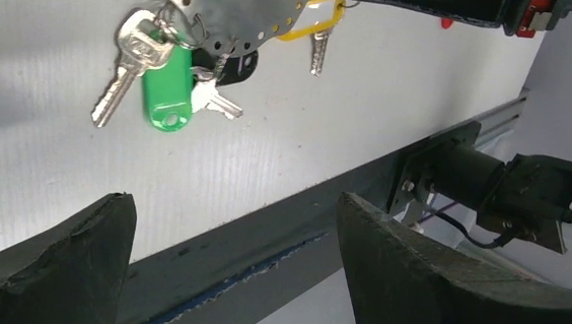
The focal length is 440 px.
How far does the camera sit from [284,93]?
0.272 meters

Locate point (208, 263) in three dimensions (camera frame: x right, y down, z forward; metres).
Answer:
(-0.052, 0.067, 0.289)

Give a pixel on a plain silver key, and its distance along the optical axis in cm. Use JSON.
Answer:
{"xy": [122, 77], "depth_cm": 18.0}

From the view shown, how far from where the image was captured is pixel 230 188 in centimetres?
27.2

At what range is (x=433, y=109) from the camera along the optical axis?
1.525 ft

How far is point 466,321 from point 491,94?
0.574 meters

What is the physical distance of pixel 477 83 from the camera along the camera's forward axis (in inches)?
20.77

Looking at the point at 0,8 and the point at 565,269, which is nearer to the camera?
the point at 0,8

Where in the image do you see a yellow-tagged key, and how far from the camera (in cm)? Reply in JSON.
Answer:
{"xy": [306, 19], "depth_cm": 25.3}

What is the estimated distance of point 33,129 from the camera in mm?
162

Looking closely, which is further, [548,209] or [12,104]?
[548,209]

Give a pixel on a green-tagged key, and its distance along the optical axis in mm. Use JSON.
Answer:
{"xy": [167, 82], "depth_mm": 193}

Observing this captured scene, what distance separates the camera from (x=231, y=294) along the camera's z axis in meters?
0.326

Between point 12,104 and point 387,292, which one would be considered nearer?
point 387,292

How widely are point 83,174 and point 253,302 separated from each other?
0.689ft

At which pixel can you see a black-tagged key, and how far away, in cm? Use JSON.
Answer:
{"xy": [233, 67], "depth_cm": 22.5}

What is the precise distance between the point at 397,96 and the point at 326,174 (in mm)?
97

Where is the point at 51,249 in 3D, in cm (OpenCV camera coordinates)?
(-5.0, 1.9, 8.9)

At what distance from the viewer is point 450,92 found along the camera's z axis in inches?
18.92

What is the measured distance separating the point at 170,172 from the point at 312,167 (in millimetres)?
134

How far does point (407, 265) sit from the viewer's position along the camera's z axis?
9.1 cm
